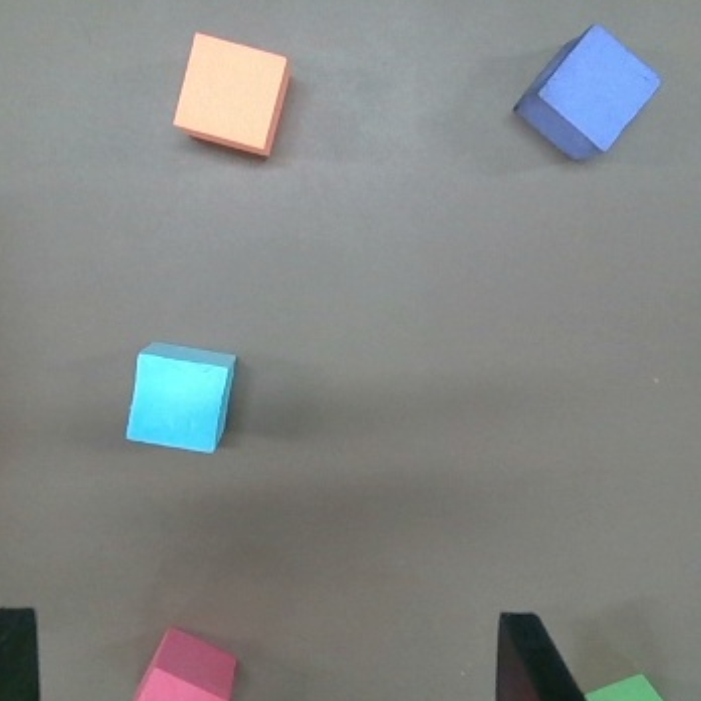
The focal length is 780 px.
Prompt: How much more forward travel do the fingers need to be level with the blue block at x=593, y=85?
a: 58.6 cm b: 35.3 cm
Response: b: 35.3 cm

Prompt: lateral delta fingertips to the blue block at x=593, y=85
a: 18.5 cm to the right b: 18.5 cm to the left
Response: a: 18.5 cm to the right

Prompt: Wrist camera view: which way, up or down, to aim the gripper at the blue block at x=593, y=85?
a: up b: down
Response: a: up

